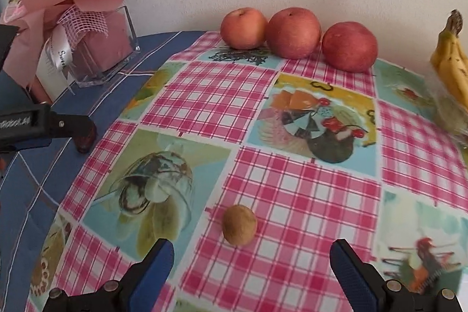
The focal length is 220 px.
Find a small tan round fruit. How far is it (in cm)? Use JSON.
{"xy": [239, 224], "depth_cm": 13.2}
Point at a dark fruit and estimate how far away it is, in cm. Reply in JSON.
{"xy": [86, 141], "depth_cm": 19.4}
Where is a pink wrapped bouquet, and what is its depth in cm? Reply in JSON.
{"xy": [100, 46], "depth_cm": 23.4}
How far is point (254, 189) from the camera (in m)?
0.16
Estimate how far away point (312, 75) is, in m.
0.23
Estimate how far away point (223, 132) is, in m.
0.19
